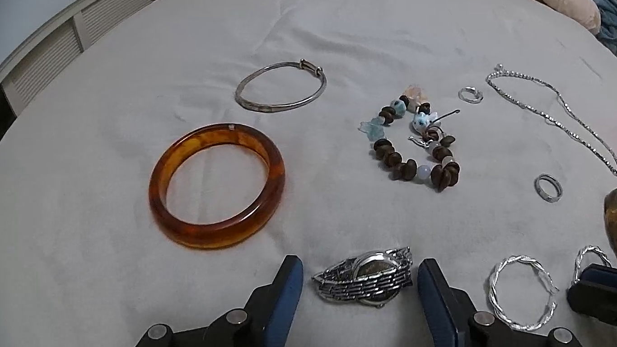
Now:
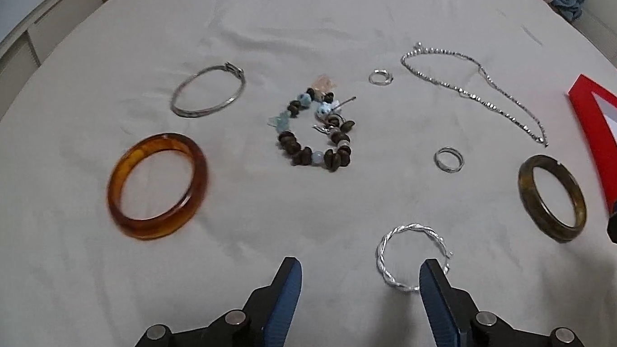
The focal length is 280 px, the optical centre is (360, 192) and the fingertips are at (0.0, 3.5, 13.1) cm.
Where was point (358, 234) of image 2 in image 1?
[468, 262]
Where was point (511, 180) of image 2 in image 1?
[598, 212]
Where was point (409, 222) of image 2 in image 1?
[518, 253]
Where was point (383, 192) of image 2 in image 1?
[493, 219]
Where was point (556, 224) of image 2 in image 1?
out of view
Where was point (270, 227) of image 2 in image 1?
[369, 251]
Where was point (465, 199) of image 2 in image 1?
[564, 231]
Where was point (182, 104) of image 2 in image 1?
[250, 97]
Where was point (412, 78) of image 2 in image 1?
[500, 99]
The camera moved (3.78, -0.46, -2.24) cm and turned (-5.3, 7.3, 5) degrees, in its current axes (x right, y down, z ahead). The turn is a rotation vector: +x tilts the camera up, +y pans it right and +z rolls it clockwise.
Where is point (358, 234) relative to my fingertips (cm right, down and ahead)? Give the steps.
In image 1: (468, 262)
Lens distortion: too large to triangulate
Depth ≈ 14.9 cm
Right of the camera = (x - centre x) · depth / focal length = (358 - 360) · 14.9 / 280 = -0.1 cm
Down from the camera = (y - centre y) · depth / focal length = (234 - 192) · 14.9 / 280 = 2.2 cm
From the fingertips = (right, down, depth) - fingertips = (-0.1, 2.2, 14.9) - (0.0, 3.5, 13.1) = (-0.1, -1.3, 1.8) cm
If I closed now, would that point be between the fingertips? no
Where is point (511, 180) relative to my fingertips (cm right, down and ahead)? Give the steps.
In image 1: (598, 212)
Lens distortion: too large to triangulate
Depth ≈ 18.6 cm
Right of the camera ≈ 11.2 cm
Down from the camera ≈ -0.9 cm
From the fingertips = (right, down, depth) - fingertips = (11.2, -0.9, 18.6) - (0.0, 3.5, 13.1) = (11.2, -4.4, 5.5) cm
If I closed now, would that point be between the fingertips? no
